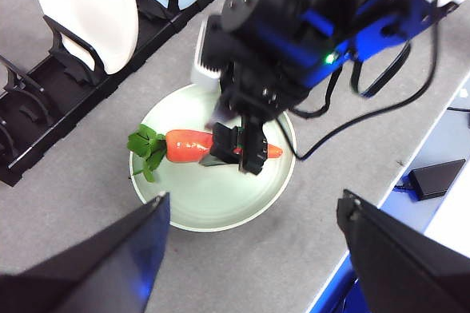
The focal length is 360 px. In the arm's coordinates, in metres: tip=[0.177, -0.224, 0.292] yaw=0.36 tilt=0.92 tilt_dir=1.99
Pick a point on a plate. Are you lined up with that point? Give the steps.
Plate: at (214, 199)
Going straight down, the gripper lands at: (278, 302)
Offset right in the image: about -0.070 m
Offset up in the image: about 0.111 m
Image right, in the arm's axes = (cos(yaw), sin(yaw)) = (cos(0.36), sin(0.36)) = (0.936, 0.352)
Image up, in the arm's axes = (-sin(yaw), cos(yaw)) = (-0.352, 0.936)
Move = offset right * image right + offset up * image up = -0.070 * (0.936, 0.352) + 0.111 * (-0.352, 0.936) = (-0.105, 0.079) m
New position = tip + move = (0.177, -0.224) + (-0.105, 0.079) = (0.072, -0.145) m
Distance to move = sqrt((-0.105)^2 + 0.079^2) = 0.131 m
Lined up (within 0.02 m)? 0.131 >= 0.02, so no
